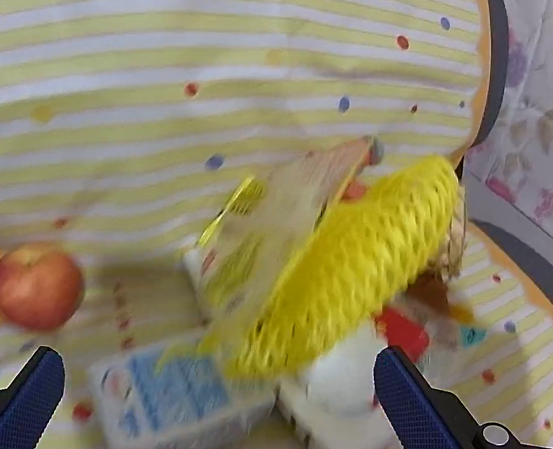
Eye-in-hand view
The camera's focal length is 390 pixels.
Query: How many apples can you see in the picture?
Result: There is one apple.
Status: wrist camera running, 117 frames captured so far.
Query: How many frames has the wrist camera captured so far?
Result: 117 frames
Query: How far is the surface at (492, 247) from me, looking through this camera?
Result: 0.451 m
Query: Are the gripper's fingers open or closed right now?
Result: Open
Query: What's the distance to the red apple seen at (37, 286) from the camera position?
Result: 0.255 m
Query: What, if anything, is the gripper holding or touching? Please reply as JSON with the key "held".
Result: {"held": null}
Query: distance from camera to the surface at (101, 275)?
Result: 0.333 m
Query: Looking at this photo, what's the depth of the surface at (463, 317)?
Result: 0.353 m
